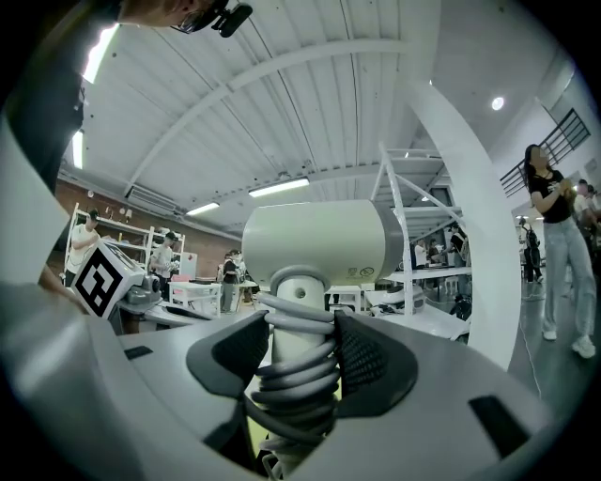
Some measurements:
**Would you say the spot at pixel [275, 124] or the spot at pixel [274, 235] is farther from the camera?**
The spot at pixel [275, 124].

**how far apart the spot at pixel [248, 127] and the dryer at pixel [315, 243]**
2.24m.

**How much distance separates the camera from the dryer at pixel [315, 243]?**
0.10m.

